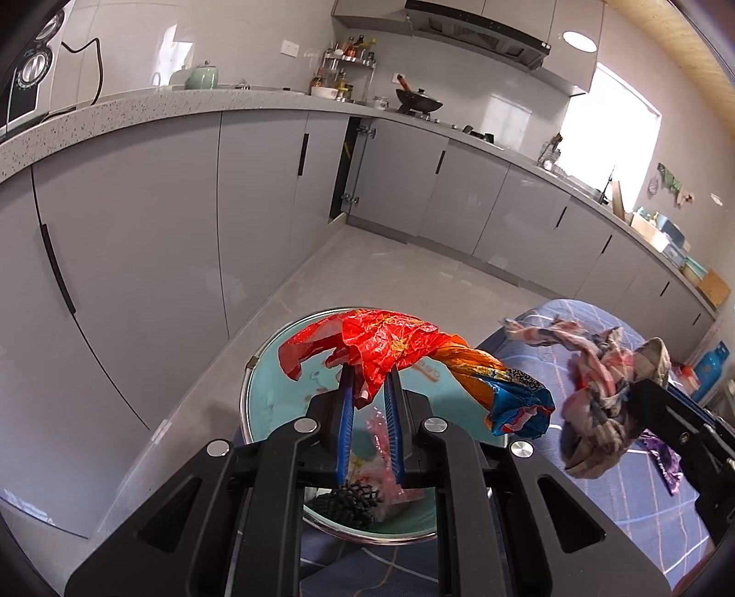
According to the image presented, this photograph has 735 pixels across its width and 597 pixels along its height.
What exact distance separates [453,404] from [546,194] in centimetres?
160.8

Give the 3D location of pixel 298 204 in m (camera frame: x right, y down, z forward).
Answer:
(-0.253, -0.353, 0.965)

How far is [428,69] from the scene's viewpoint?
1503 millimetres

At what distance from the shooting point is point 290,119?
649 millimetres

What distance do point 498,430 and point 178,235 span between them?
58.8cm

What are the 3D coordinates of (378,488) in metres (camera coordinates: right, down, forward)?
(0.010, 0.183, 0.235)

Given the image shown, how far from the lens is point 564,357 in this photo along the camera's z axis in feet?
0.90

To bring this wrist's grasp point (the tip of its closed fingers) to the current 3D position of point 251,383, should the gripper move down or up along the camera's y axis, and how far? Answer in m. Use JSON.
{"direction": "down", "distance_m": 0.026}

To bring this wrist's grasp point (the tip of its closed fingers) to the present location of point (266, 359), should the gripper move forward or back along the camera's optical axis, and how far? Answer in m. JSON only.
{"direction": "forward", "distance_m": 0.090}

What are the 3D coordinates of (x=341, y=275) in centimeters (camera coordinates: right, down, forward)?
(-13.1, -13.0, 136.5)

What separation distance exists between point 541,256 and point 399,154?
1.09 metres

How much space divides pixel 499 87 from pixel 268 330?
7.061ft

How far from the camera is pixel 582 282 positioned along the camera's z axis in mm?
1558

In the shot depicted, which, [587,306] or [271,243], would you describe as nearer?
[587,306]

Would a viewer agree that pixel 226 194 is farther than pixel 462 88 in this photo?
No

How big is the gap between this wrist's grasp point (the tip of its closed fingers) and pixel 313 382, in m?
0.21

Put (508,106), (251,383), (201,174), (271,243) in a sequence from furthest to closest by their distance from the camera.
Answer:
(508,106) > (271,243) > (201,174) > (251,383)

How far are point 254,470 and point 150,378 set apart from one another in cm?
63.4

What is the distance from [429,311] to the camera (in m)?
1.32

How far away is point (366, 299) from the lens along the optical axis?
1.27m

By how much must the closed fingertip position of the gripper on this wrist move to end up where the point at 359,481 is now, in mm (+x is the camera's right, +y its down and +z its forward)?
(-9, 147, 117)

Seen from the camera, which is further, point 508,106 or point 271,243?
point 508,106

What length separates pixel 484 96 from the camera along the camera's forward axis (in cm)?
152.0

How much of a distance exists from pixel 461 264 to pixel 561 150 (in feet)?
4.19

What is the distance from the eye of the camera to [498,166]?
135.3 centimetres

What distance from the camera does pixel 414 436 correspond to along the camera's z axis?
0.07 m

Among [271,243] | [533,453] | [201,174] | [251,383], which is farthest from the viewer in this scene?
[271,243]
